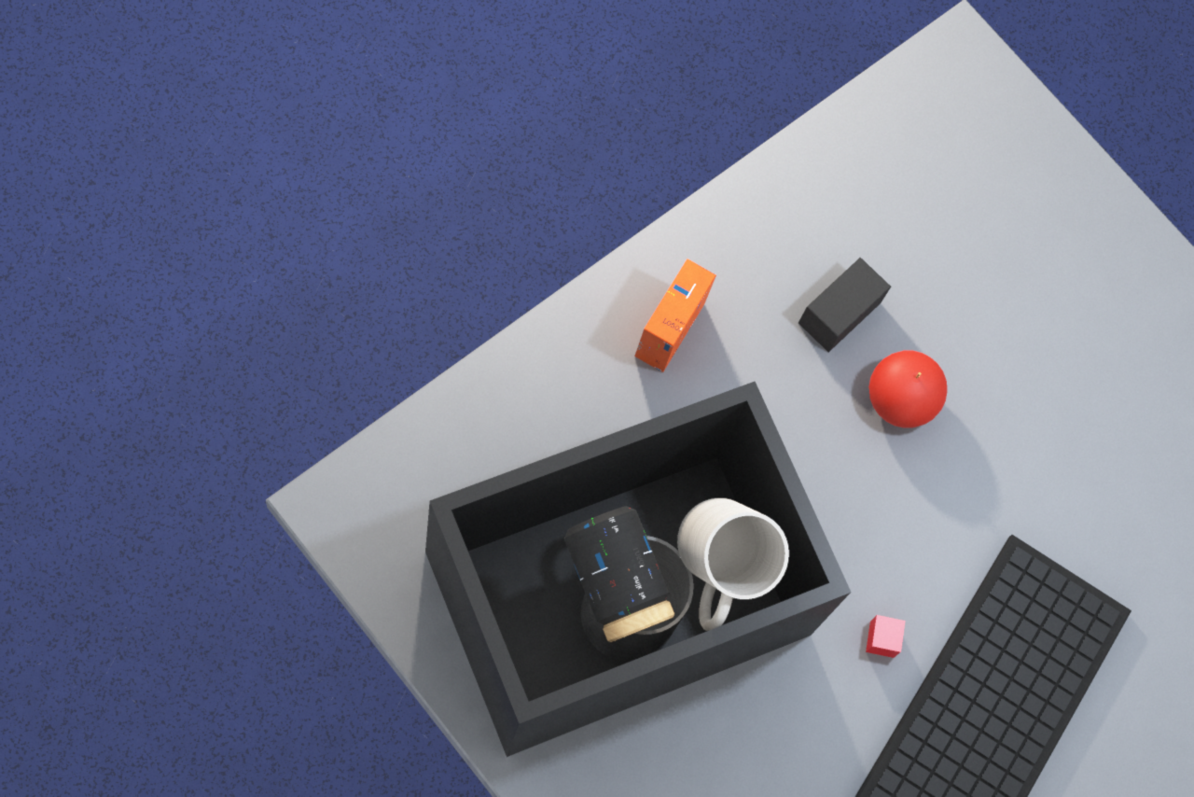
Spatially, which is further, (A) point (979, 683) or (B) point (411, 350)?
(B) point (411, 350)

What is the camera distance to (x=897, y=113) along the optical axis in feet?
6.74

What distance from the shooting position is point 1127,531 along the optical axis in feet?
6.35

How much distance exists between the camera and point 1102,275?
6.623 feet

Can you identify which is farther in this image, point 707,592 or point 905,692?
point 905,692

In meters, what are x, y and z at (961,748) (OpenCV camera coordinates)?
(0.327, 0.314, 1.833)

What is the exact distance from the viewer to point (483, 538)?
1840 millimetres

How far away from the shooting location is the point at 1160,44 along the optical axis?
2859mm

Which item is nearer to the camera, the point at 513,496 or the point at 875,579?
the point at 513,496

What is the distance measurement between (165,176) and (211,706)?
0.69 m

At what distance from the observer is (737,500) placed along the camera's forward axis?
1896 mm

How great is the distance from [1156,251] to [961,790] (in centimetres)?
58.6

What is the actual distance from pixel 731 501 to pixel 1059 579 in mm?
358

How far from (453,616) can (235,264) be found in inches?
36.84

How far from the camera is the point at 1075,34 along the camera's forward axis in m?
2.85

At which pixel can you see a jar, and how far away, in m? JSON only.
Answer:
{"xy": [618, 572], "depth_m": 1.679}

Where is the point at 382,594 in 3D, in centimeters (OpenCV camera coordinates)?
(-19.3, 17.6, 184.3)

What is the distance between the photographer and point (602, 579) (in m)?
1.68
